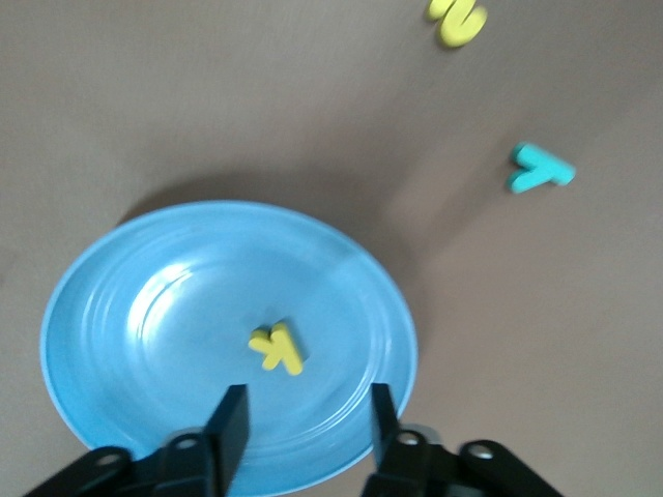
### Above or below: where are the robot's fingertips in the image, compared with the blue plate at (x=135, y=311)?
Below.

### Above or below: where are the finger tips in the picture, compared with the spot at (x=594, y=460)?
Above.

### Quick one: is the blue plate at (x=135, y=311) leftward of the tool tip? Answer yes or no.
Yes.

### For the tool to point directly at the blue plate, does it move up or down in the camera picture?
Up.

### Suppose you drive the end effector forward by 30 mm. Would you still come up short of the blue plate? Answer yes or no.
Yes.

